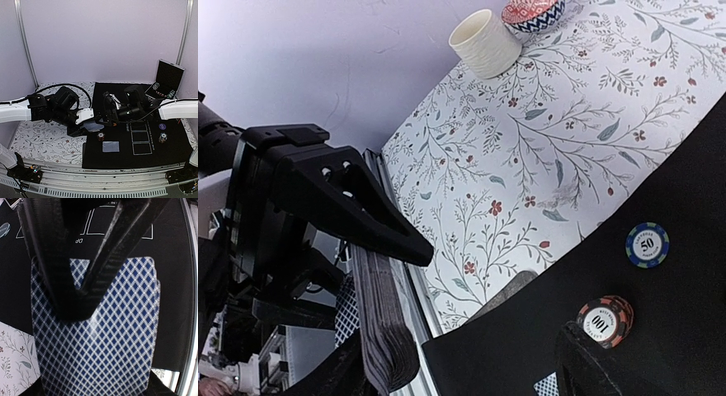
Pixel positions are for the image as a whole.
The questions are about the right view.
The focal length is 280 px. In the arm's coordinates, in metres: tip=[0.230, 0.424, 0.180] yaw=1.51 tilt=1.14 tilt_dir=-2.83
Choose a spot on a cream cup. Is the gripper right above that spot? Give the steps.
Cream cup: pixel (484, 42)
Where the gripper would land: (589, 337)
Gap right in the image: about -0.029 m
Gap up in the image: about 0.396 m
Image right, in the arm's axes = (cos(yaw), sin(yaw)) = (cos(1.51), sin(1.51)) = (0.061, 0.998)
Image up, in the arm's axes = (-sin(yaw), cos(yaw)) = (-0.998, 0.061)
Move = gap right * image right + gap up * image up = -0.029 * (0.061, 0.998) + 0.396 * (-0.998, 0.061) = (-0.397, -0.005) m
Target = tip + move = (0.230, 0.424) + (-0.397, -0.005) = (-0.167, 0.419) m
Distance to move = sqrt((-0.397)^2 + (-0.005)^2) = 0.397 m
Lined up (within 0.02 m)? 0.397 >= 0.02, so no
